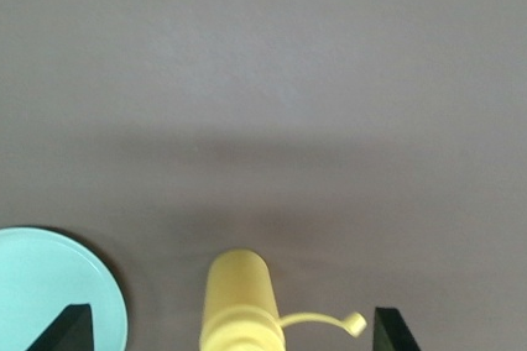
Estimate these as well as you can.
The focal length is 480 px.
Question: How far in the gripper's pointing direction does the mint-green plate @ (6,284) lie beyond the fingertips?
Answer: approx. 31.4 centimetres

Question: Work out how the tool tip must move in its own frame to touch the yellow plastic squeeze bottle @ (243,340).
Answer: left 0.6 centimetres; down 9.8 centimetres; forward 16.3 centimetres

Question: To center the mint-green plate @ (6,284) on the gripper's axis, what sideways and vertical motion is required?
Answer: left 25.5 centimetres; down 12.1 centimetres

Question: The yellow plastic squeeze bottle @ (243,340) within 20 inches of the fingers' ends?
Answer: yes

